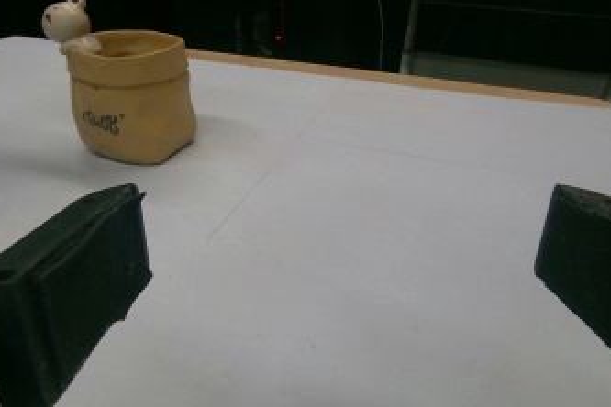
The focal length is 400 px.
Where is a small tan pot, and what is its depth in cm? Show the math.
Pixel: (134, 112)
Edge pixels: (71, 103), (188, 92)
Size in pixels = √((188 - 71)² + (103 - 92)²) = 118 px
Real size ≈ 7.9 cm
Depth = focal length × real size / size in pixels = 400 × 7.9 / 118 = 26.8 cm
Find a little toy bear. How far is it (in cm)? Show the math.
Pixel: (63, 21)
Edge pixels: (47, 36), (88, 21)
Size in pixels = √((88 - 47)² + (36 - 21)²) = 44 px
Real size ≈ 2.6 cm
Depth = focal length × real size / size in pixels = 400 × 2.6 / 44 = 23.6 cm
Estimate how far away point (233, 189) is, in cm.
25.6
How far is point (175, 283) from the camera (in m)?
0.19
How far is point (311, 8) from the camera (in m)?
1.78
